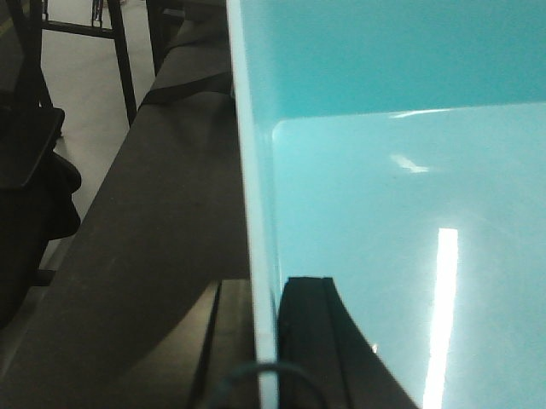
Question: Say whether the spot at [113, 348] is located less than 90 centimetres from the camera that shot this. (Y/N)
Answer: Y

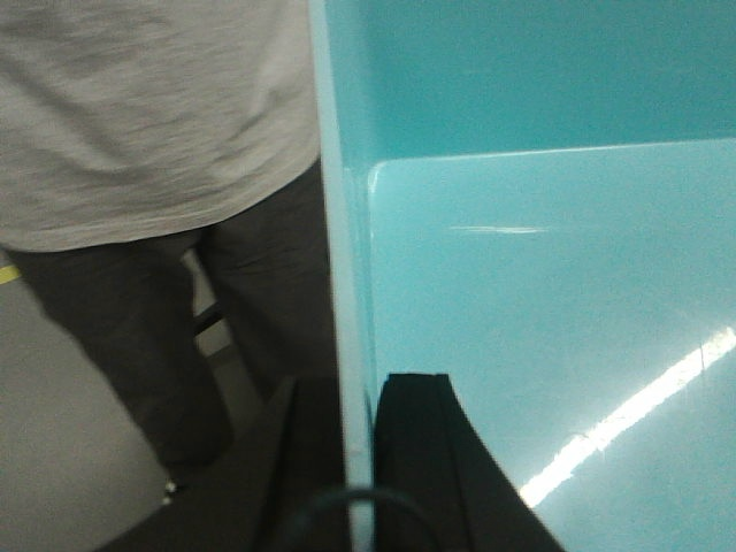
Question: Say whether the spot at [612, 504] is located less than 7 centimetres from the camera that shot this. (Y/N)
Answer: N

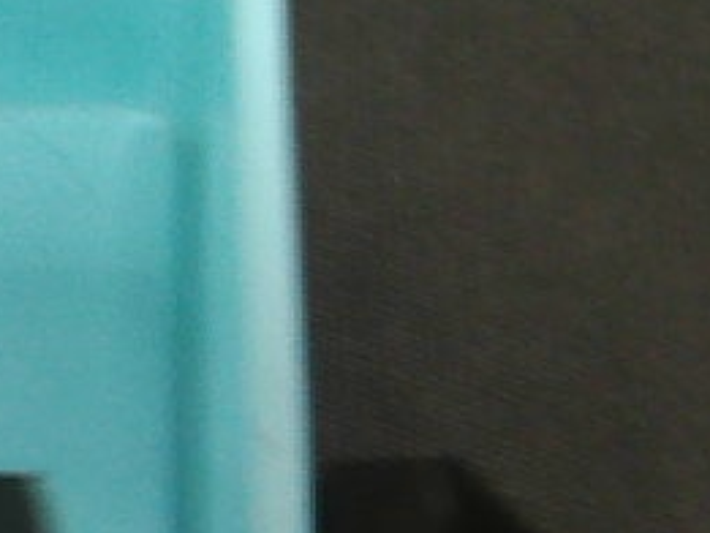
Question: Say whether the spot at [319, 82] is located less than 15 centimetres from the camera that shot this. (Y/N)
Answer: N

